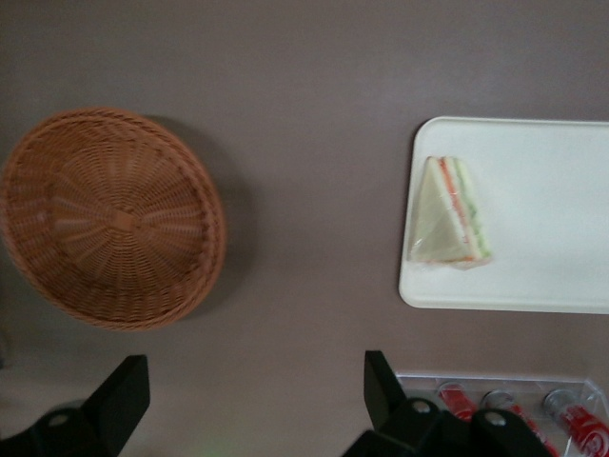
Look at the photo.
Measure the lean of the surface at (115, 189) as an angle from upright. 88 degrees.
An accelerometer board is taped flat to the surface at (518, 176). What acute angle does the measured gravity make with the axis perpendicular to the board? 0 degrees.
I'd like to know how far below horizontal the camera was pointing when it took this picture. 75 degrees.
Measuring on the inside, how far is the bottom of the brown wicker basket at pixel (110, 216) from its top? 4.6 cm.
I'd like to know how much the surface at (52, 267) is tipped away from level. 57 degrees.
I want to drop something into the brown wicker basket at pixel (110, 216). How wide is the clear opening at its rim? 27.1 cm.
